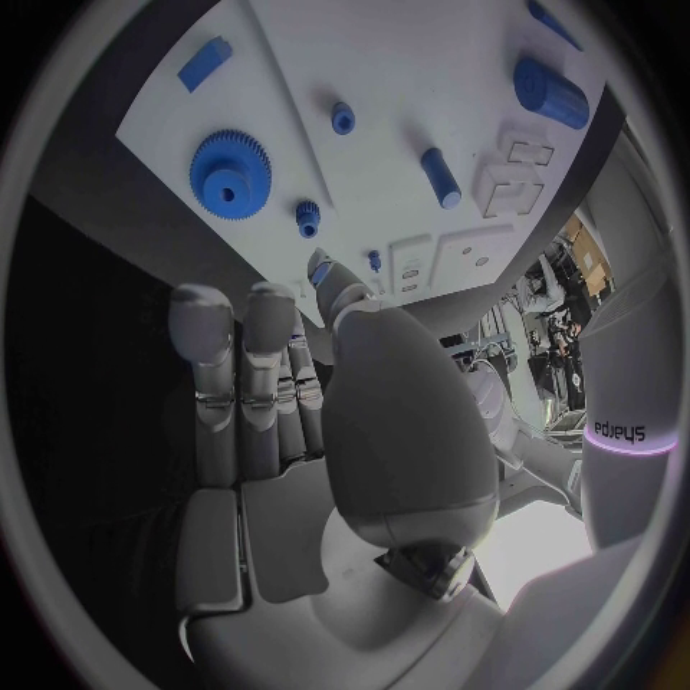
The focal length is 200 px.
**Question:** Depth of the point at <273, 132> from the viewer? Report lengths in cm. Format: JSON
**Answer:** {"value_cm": 9.3}

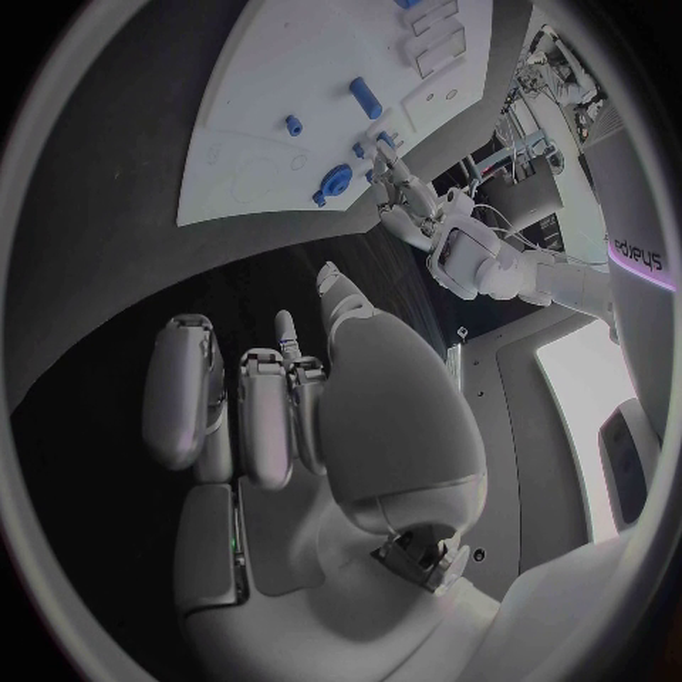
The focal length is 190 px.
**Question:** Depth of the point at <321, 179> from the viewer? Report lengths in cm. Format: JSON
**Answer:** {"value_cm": 27.4}

